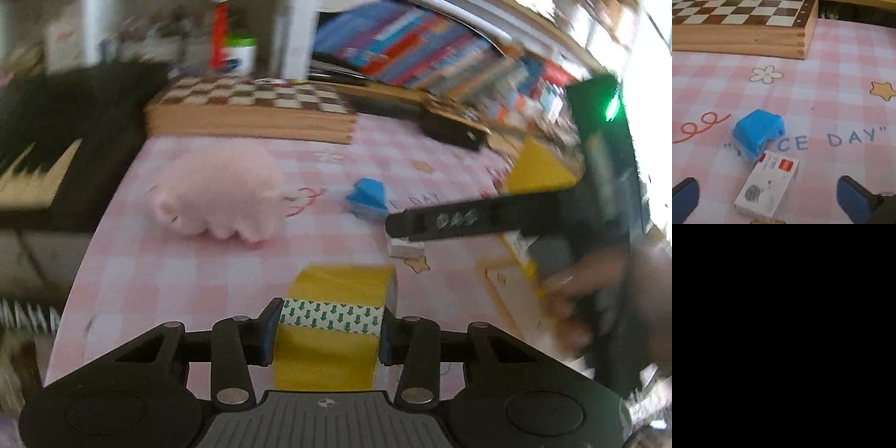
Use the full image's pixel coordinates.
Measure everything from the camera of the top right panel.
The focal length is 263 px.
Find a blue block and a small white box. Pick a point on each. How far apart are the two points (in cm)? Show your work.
Blue block: pixel (757, 132), depth ≈ 22.2 cm
Small white box: pixel (768, 189), depth ≈ 19.1 cm
Offset across the image ≈ 4.2 cm
Depth offset = 22.2 - 19.1 = 3.1 cm
Total distance = sqrt(offset across the image^2 + depth offset^2) = sqrt(4.2^2 + 3.1^2) = 5.2 cm
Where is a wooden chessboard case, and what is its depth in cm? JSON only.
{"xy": [726, 26], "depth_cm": 32.9}
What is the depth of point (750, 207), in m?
0.181
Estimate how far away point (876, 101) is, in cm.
27.3
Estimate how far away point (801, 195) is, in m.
0.202
